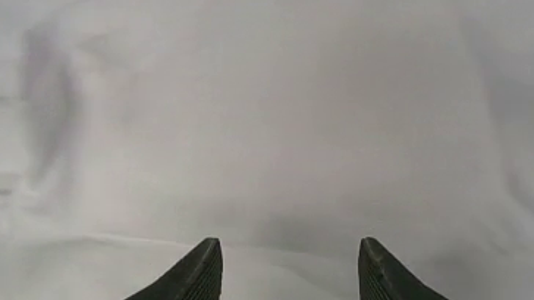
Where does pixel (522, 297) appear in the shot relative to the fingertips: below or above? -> below
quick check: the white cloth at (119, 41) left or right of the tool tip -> left
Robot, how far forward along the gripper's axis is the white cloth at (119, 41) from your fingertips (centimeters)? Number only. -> 9.1
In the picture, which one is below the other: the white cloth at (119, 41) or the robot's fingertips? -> the robot's fingertips
